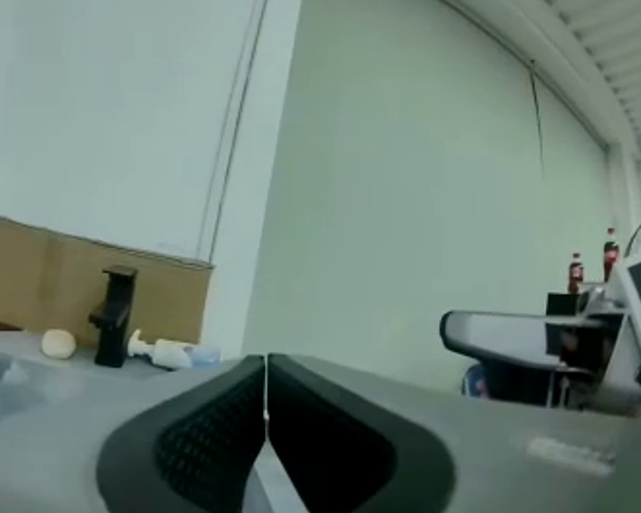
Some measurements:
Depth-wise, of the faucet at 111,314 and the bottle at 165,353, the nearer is the faucet.
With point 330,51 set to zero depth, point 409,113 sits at 16.1 cm.
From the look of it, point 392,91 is 101.8 cm from the camera.
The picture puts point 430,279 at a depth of 111.3 cm.
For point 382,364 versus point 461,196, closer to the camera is point 382,364.
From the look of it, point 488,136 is 130.1 cm from the camera.
